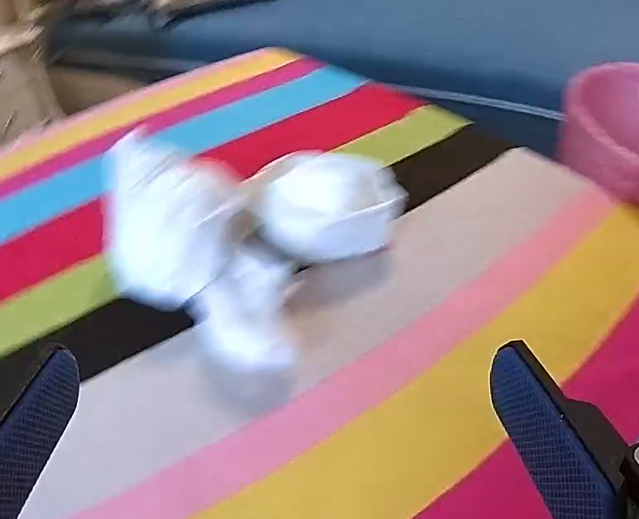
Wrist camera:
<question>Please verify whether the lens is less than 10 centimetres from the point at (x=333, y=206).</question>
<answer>no</answer>
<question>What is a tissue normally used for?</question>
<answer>It is normally used for wiping things or blowing your nose.</answer>
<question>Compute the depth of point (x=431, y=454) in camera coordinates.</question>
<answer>It's about 17.6 centimetres away.</answer>
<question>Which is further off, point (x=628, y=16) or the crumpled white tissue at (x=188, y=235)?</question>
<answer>Point (x=628, y=16), I'd say.</answer>
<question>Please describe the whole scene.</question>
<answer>Crumpled white tissues lie in a loose group on a surface covered in bright stripes of many colours. A pink container is partly in view at the right, and there is something blue in the background. Two dark gripper fingers show at the lower edges of the photo.</answer>
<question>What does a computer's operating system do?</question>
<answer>It manages the computer's hardware and lets other programs run.</answer>
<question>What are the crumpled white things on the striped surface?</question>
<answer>They look like crumpled tissues.</answer>
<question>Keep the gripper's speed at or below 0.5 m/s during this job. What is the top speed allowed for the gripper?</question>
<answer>0.5 m/s</answer>
